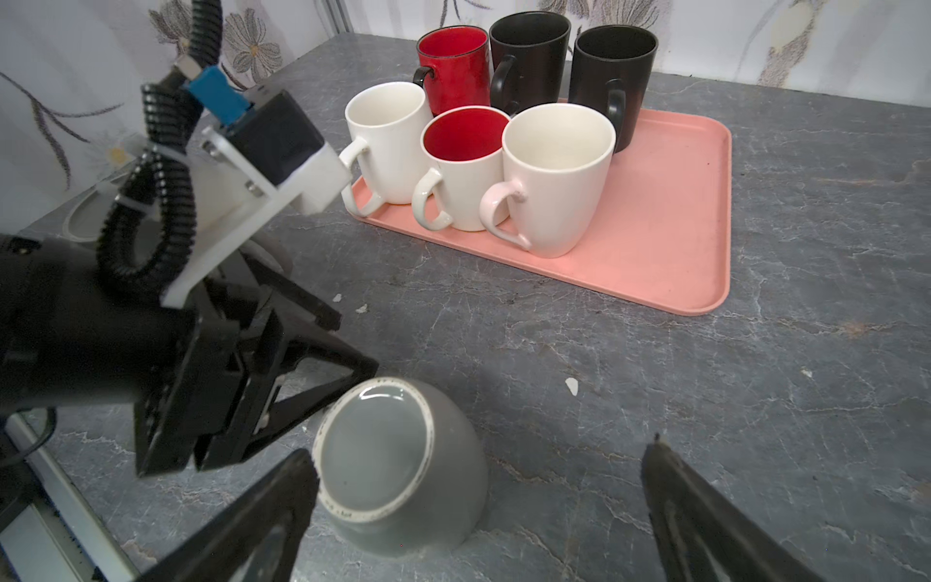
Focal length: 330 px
On the wrist cam picture, the white mug at (395,164) is away from where the fingers aim, vertically, by 4 cm up.
Along its own axes, the gripper should go toward the black mug at (593,88) by 12 cm to the right and 10 cm up.
Aligning the TCP with the white mug at (395,164) requires a shift to the left.
In the left-right direction, the pink tray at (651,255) is displaced from the claw by 16 cm to the right.
